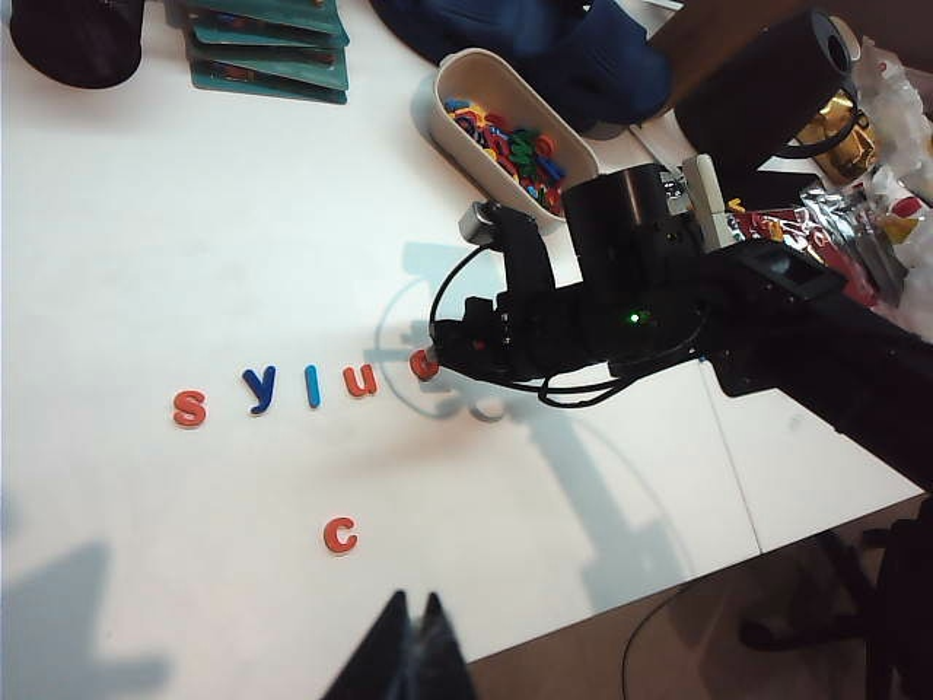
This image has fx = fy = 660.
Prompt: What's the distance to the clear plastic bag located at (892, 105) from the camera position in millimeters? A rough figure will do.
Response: 1008 mm

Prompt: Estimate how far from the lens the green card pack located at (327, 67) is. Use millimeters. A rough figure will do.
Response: 586 mm

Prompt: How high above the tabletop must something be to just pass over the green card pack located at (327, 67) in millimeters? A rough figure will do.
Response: 17 mm

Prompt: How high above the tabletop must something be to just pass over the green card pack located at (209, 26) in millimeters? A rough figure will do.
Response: 33 mm

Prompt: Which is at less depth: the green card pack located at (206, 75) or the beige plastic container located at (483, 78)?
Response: the green card pack

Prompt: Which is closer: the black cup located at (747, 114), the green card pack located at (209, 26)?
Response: the green card pack

